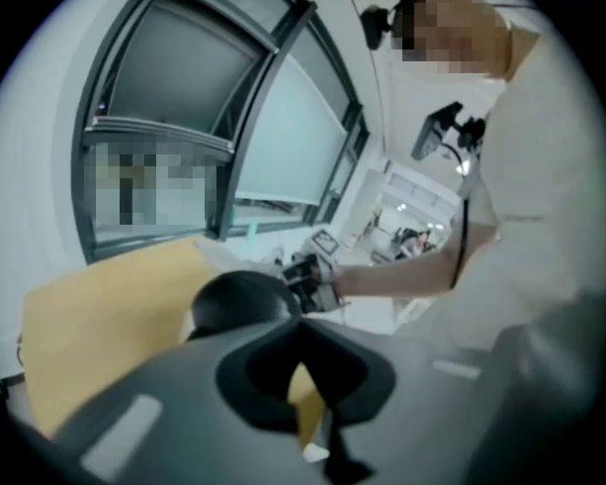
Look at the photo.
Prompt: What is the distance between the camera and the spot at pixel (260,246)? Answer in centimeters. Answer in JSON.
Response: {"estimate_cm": 132.9}

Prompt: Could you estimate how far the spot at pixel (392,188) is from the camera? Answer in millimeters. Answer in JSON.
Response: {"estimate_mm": 5420}

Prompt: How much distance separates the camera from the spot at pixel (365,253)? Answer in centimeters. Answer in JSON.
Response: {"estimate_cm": 345.4}

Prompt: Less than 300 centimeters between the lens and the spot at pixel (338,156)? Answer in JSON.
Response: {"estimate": true}

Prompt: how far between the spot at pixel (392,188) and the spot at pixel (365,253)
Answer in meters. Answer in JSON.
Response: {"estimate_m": 3.855}

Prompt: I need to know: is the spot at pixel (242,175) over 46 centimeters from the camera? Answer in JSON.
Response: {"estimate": true}

